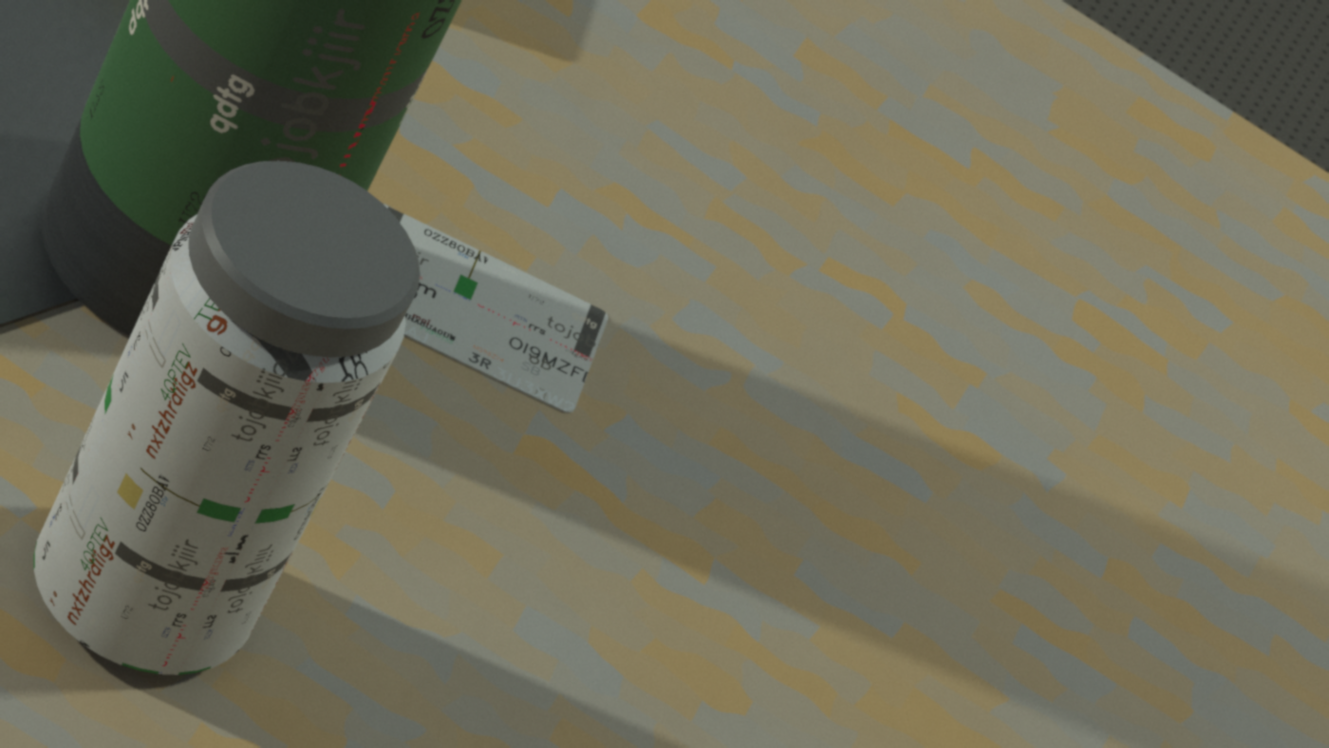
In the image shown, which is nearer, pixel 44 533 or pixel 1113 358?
pixel 44 533

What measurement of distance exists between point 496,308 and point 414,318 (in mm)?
32

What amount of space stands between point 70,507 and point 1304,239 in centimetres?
57.5

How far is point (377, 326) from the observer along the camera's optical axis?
42.10 inches

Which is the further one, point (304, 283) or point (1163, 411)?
point (1163, 411)

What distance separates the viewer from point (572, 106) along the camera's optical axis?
141.1 centimetres

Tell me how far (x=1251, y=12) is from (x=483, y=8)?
164.9 centimetres

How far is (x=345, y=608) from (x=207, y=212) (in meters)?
0.175

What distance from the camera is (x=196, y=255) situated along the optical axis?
1070 millimetres

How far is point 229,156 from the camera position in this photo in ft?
3.911

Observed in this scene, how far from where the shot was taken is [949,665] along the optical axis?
1.292m

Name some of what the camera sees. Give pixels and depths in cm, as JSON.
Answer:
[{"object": "card", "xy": [500, 319], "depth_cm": 131.8}]

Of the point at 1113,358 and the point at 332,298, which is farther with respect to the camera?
the point at 1113,358

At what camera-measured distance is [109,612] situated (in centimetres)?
113.4

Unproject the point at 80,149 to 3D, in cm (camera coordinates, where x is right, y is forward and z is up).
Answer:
(-17.6, 123.3, 6.7)

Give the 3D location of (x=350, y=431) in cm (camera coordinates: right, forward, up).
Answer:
(-8.4, 110.4, -1.5)

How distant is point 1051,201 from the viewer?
4.872ft

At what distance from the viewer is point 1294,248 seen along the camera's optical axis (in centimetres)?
152.7
